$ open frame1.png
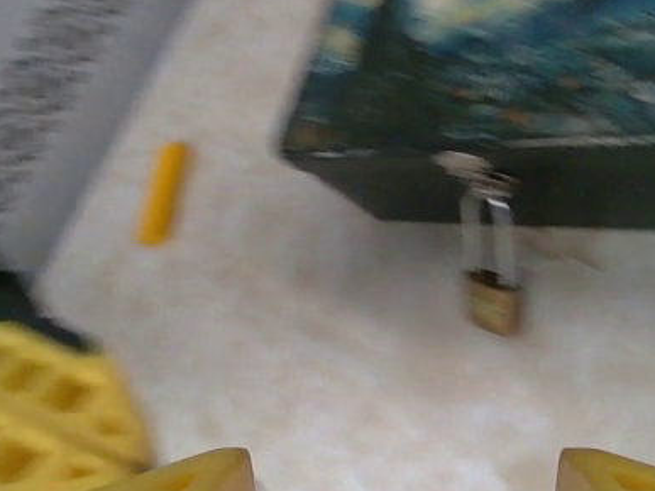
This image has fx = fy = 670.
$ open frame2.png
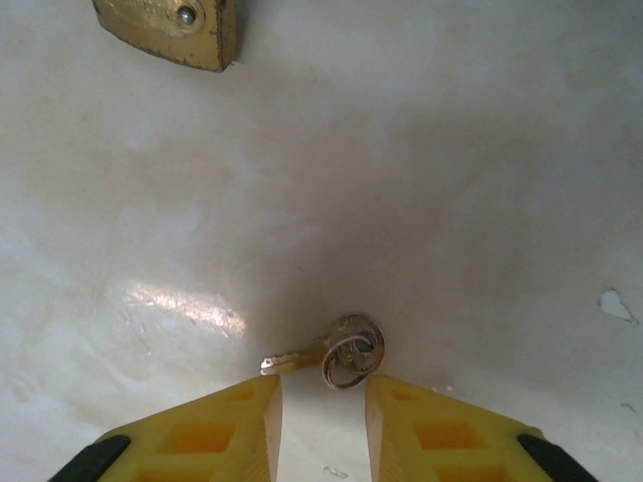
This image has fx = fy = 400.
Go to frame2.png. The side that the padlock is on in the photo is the left.
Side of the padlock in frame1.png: right.
